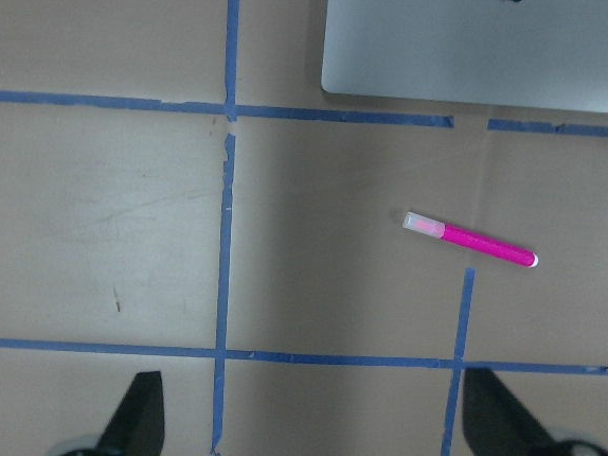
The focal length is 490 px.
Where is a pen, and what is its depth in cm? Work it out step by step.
Location: (470, 241)
Edge pixels: (404, 218), (538, 262)
Span in the image = √((538 - 404)² + (262 - 218)²) = 141 px
Physical span ≈ 14.0 cm
Depth = focal length · physical span / span in the image = 490 · 14.0 / 141 = 48.7 cm
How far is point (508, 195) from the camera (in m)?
0.466
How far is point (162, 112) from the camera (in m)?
0.449
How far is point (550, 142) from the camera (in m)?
0.456
